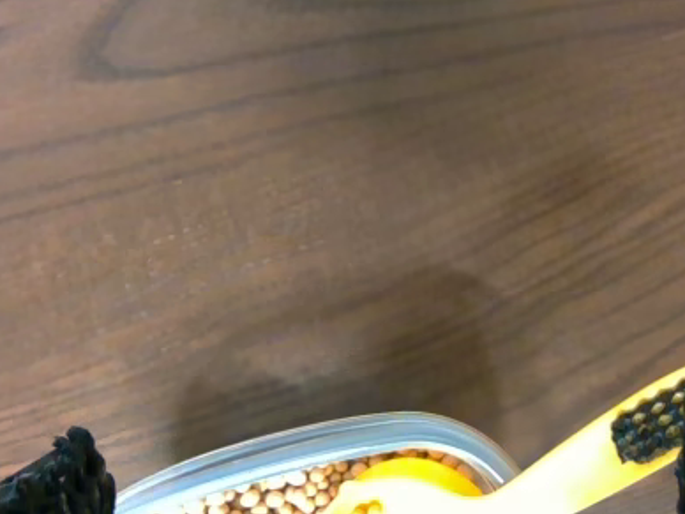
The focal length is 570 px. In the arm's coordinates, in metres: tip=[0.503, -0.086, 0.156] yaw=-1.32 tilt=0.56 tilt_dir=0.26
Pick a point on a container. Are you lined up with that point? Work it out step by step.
Container: pixel (346, 438)
Going straight down, the gripper lands at: (377, 413)
Offset right in the image ≈ -0.009 m
Offset up in the image ≈ -0.008 m
Image right, in the arm's axes = (cos(yaw), sin(yaw)) = (cos(-1.32), sin(-1.32)) = (0.248, -0.969)
Image up, in the arm's axes = (-sin(yaw), cos(yaw)) = (0.969, 0.248)
Move = offset right · image right + offset up · image up = -0.009 · (0.248, -0.969) + (-0.008) · (0.969, 0.248) = (-0.010, 0.007) m
Goal = tip + move = (0.503, -0.086) + (-0.010, 0.007) = (0.493, -0.079) m
Length of the move = √((-0.010)² + 0.007²) = 0.012 m
Lined up (within 0.02 m)? 0.012 < 0.02, so yes
